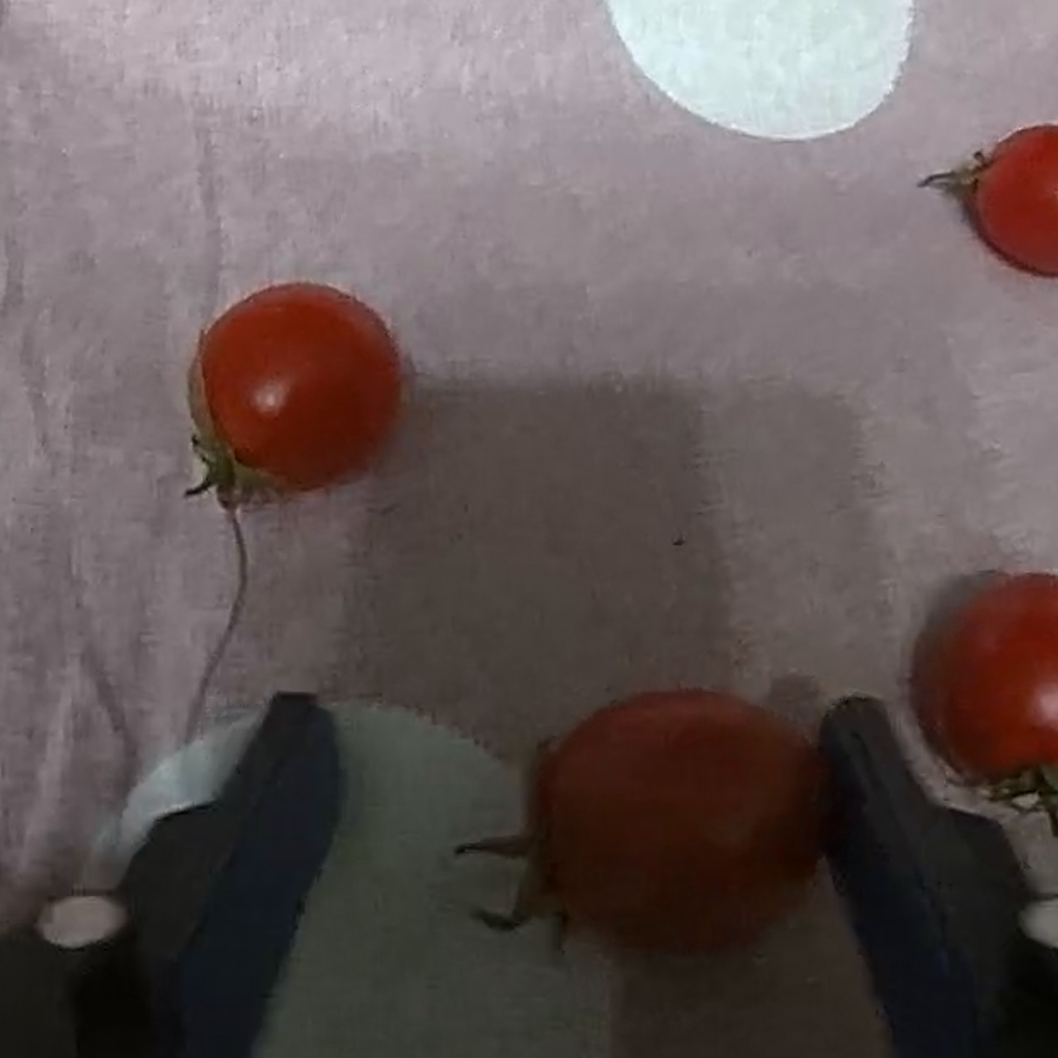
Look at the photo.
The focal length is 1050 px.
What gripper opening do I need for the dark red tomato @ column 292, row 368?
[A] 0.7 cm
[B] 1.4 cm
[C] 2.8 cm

[C]

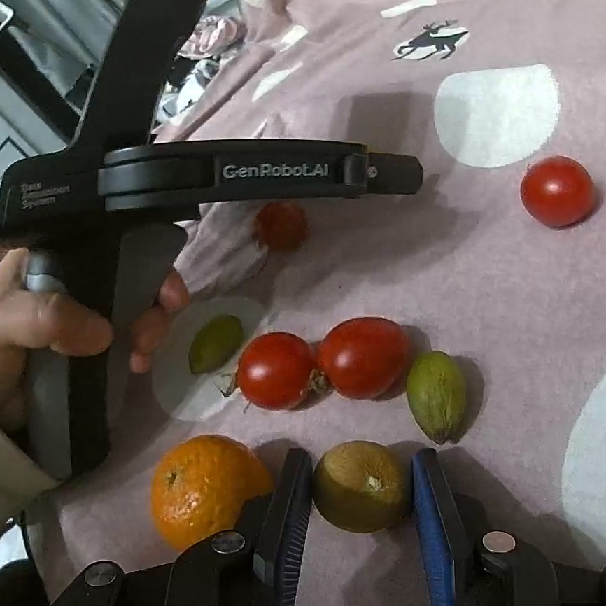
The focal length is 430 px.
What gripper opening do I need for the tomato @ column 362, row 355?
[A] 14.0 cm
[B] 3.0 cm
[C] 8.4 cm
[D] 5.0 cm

[B]

